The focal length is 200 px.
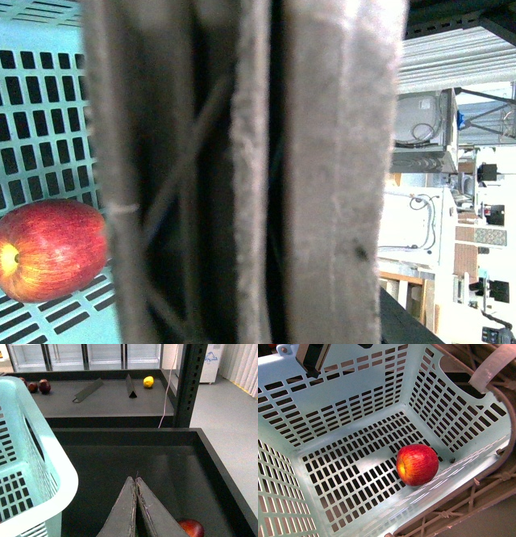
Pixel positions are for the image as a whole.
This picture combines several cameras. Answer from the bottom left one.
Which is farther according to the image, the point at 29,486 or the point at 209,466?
the point at 209,466

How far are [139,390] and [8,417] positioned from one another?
1025 mm

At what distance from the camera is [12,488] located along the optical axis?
39.2 cm

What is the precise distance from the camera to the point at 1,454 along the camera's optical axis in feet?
1.276

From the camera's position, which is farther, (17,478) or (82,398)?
(82,398)

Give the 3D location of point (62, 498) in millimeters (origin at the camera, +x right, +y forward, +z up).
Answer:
(-62, 183, -54)

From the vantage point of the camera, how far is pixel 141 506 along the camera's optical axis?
8.0 cm

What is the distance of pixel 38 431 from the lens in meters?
0.241

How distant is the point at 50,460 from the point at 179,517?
1.428 ft

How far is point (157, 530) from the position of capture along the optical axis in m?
0.066

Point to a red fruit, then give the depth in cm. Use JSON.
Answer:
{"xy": [192, 530], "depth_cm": 45.2}

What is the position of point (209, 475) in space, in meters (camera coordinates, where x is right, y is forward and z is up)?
(0.259, 0.659, -0.114)

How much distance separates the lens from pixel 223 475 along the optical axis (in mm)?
590

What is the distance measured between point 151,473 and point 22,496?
1.366 feet

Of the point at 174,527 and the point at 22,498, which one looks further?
the point at 22,498

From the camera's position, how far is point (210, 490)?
0.626 meters

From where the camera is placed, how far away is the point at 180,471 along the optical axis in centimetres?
69.2

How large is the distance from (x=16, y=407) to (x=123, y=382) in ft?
3.833

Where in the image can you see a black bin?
(107, 462)
